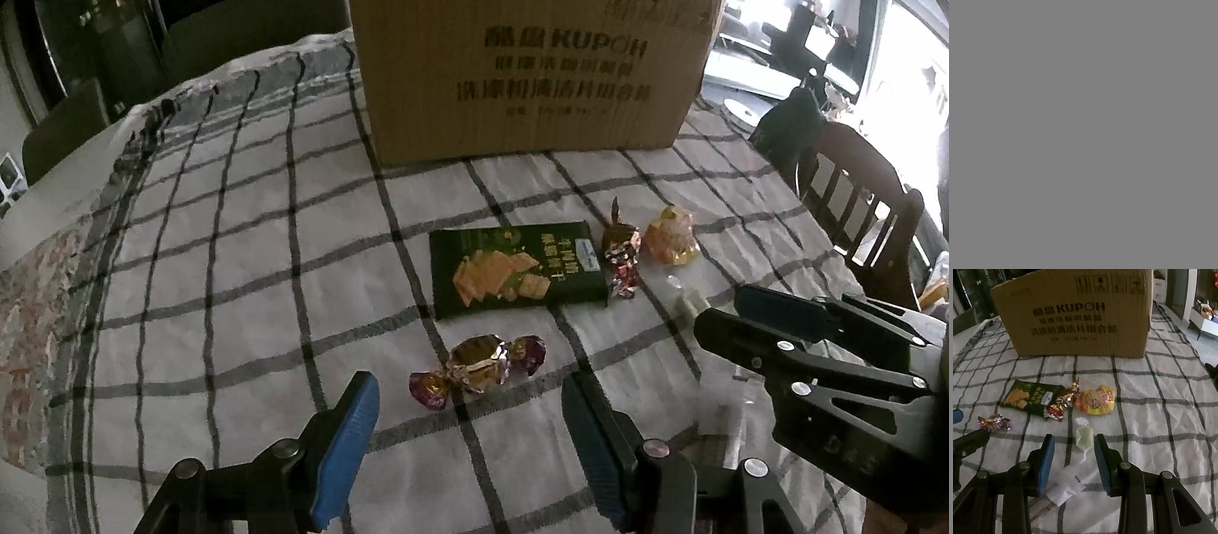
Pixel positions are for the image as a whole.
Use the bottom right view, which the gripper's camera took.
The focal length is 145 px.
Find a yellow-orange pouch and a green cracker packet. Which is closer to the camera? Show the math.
Yellow-orange pouch: at (1096, 400), depth ≈ 16.1 cm
Green cracker packet: at (1031, 399), depth ≈ 18.2 cm
Compare the depths: 16.1 < 18.2
Closer to the camera: yellow-orange pouch
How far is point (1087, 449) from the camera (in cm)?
14.3
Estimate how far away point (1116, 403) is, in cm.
17.1
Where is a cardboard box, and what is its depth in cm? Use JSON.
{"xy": [1079, 314], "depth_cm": 17.0}
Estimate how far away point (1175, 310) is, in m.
1.918
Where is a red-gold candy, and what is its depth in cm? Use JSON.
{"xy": [1061, 402], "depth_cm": 16.9}
